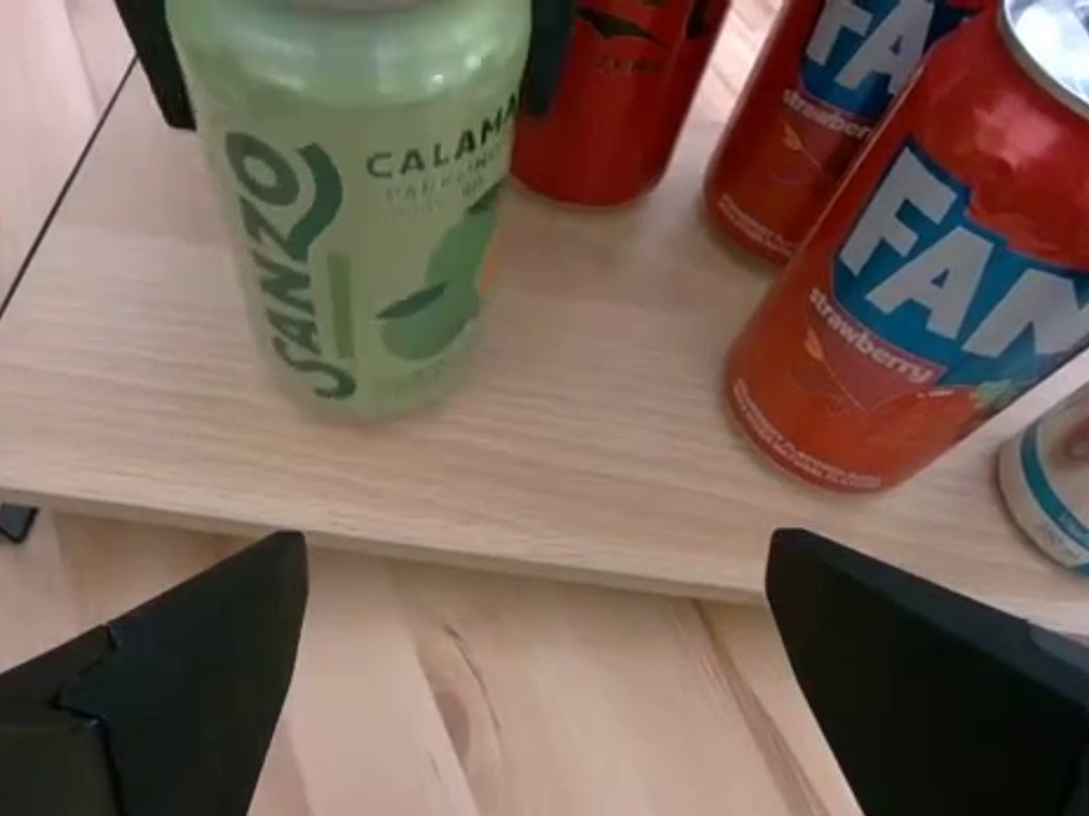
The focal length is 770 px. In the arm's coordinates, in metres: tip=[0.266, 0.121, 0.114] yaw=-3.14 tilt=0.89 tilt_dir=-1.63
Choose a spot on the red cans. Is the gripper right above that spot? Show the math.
Red cans: pixel (939, 261)
Spot straight below the gripper: (476, 718)
Gap right in the image ≈ 0.080 m
Gap up in the image ≈ 0.065 m
Image right, in the arm's axes = (cos(yaw), sin(yaw)) = (cos(-3.14), sin(-3.14)) = (-1.000, -0.002)
Image up, in the arm's axes = (-sin(yaw), cos(yaw)) = (0.002, -1.000)
Move = gap right * image right + gap up * image up = 0.080 * (-1.000, -0.002) + 0.065 * (0.002, -1.000) = (-0.080, -0.065) m
Goal = tip + move = (0.266, 0.121) + (-0.080, -0.065) = (0.186, 0.056) m
Length of the move = sqrt((-0.080)^2 + (-0.065)^2) = 0.103 m
Lined up (within 0.02 m)? 0.103 >= 0.02, so no
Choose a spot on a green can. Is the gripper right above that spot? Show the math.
Green can: pixel (353, 198)
Spot straight below the gripper: (476, 718)
Gap right in the image ≈ -0.034 m
Gap up in the image ≈ 0.067 m
Image right, in the arm's axes = (cos(yaw), sin(yaw)) = (cos(-3.14), sin(-3.14)) = (-1.000, -0.002)
Image up, in the arm's axes = (-sin(yaw), cos(yaw)) = (0.002, -1.000)
Move = gap right * image right + gap up * image up = -0.034 * (-1.000, -0.002) + 0.067 * (0.002, -1.000) = (0.034, -0.067) m
Goal = tip + move = (0.266, 0.121) + (0.034, -0.067) = (0.300, 0.054) m
Length of the move = sqrt(0.034^2 + (-0.067)^2) = 0.075 m
Lined up (within 0.02 m)? 0.075 >= 0.02, so no
